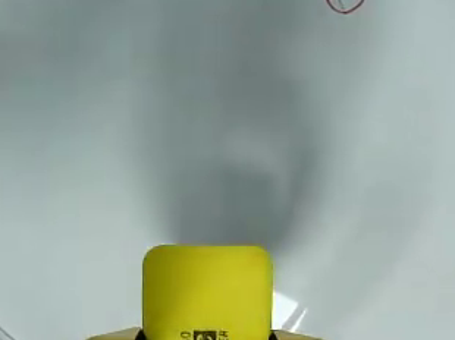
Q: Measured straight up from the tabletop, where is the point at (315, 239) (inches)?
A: It's 0.0 inches up.
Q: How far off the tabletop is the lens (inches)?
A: The camera is at 6.8 inches.
